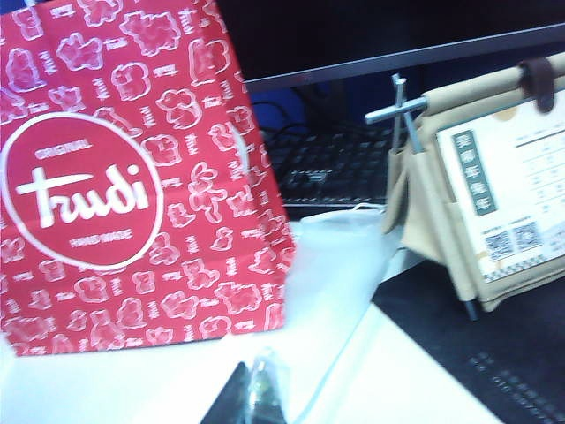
Prompt: Which one is closer to the lens, the plastic bag near (x=331, y=265) or the stand near (x=477, y=185), in this image?
[A] the plastic bag
[B] the stand
Response: B

Prompt: Which one is closer to the lens, the spot at pixel (x=181, y=281) or the spot at pixel (x=271, y=79), in this image?
[A] the spot at pixel (x=271, y=79)
[B] the spot at pixel (x=181, y=281)
Response: B

Prompt: Which one is closer to the lens, the spot at pixel (x=261, y=157) or the spot at pixel (x=444, y=374), in this image?
[A] the spot at pixel (x=444, y=374)
[B] the spot at pixel (x=261, y=157)
Response: A

Prompt: In three-dimensional space, how far apart are the plastic bag near (x=331, y=265) and the stand near (x=477, y=185)?
[A] 7 centimeters
[B] 15 centimeters
Response: B

Prompt: How far away does the spot at pixel (x=111, y=253) sit from the point where this was shot?
[A] 31 centimeters
[B] 129 centimeters
[C] 265 centimeters
[D] 63 centimeters
Response: A

Prompt: Can you tell how far the spot at pixel (x=199, y=214) is from the camera?
[A] 29 centimeters
[B] 71 centimeters
[C] 45 centimeters
[D] 110 centimeters
Response: A

Prompt: the depth at the spot at pixel (x=485, y=331)?
[A] 14 centimeters
[B] 28 centimeters
Response: B

